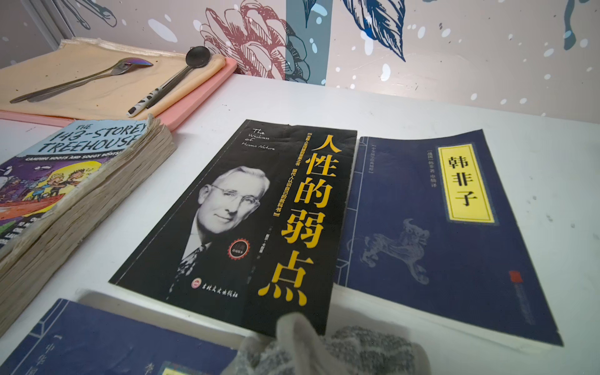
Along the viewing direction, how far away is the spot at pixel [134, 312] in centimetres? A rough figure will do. 13cm.
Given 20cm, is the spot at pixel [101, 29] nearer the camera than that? No.
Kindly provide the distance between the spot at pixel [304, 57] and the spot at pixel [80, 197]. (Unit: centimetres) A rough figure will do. 35cm.
